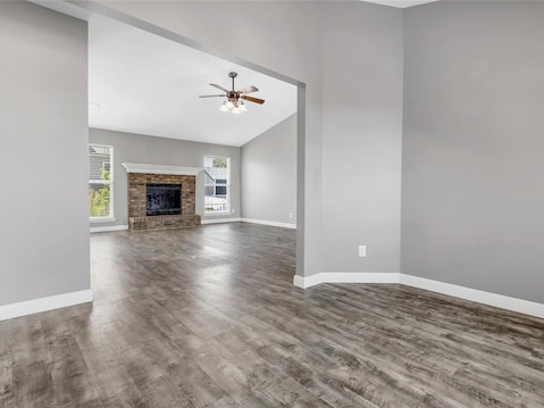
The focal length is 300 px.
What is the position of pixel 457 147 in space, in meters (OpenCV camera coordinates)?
(1.92, -0.59, 2.97)

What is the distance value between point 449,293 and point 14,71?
4.54 m

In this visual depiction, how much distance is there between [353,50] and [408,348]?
313 centimetres

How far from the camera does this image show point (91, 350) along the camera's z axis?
2.17m

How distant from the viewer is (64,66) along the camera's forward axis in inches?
117

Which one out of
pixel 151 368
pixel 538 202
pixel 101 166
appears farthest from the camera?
pixel 101 166

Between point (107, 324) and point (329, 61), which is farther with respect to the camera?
point (329, 61)

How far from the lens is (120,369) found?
191 cm

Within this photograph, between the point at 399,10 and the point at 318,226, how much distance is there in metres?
2.66

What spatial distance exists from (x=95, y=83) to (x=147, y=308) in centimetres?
466

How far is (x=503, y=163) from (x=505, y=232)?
655 millimetres

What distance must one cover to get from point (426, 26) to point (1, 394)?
454 cm

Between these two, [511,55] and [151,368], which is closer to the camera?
[151,368]

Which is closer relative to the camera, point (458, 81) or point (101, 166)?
point (458, 81)

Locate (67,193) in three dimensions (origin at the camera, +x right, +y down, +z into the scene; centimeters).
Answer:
(-190, -10, 304)

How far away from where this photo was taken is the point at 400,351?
78.1 inches

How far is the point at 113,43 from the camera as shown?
4416 millimetres

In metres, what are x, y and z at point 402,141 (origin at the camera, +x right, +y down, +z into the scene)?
(1.53, -0.73, 3.40)

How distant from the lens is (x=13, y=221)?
279 cm

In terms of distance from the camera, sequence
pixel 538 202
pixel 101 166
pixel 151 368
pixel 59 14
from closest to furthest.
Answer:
pixel 151 368 → pixel 538 202 → pixel 59 14 → pixel 101 166

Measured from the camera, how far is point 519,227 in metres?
2.59

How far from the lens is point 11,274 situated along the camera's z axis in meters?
2.78

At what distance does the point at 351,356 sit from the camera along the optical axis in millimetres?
1958
